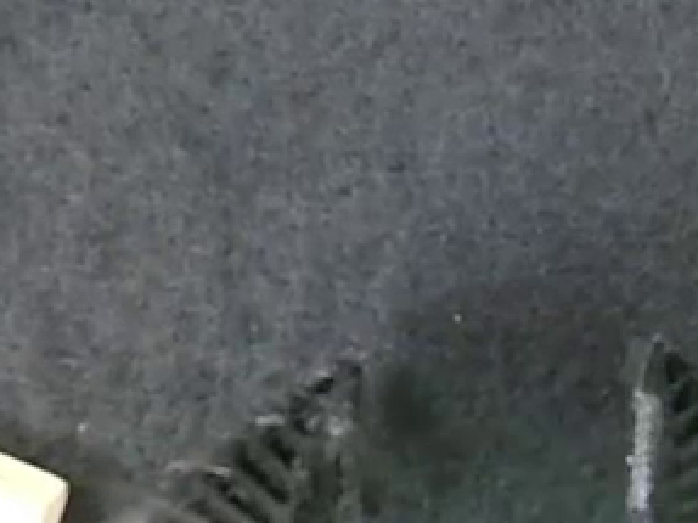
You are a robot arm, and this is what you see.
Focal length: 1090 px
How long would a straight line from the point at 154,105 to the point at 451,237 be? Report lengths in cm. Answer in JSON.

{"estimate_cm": 3.5}

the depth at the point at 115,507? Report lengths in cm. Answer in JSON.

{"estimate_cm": 13.5}

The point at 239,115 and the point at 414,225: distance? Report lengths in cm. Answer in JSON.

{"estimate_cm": 2.3}

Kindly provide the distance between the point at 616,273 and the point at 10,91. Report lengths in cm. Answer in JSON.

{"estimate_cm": 6.9}

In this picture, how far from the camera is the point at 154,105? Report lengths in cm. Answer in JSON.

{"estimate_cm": 12.4}

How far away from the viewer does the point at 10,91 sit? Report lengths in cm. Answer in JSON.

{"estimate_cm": 12.5}

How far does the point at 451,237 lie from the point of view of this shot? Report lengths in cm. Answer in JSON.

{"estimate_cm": 12.3}

